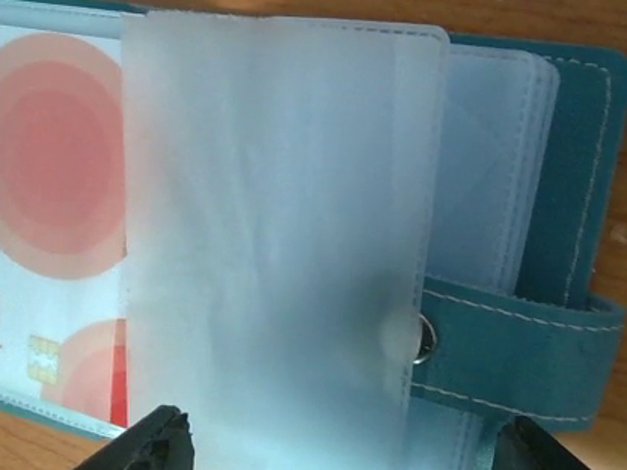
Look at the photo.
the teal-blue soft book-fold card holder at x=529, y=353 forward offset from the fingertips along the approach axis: 0.6cm
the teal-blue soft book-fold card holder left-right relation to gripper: right
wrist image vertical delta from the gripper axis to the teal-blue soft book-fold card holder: 1.3cm up
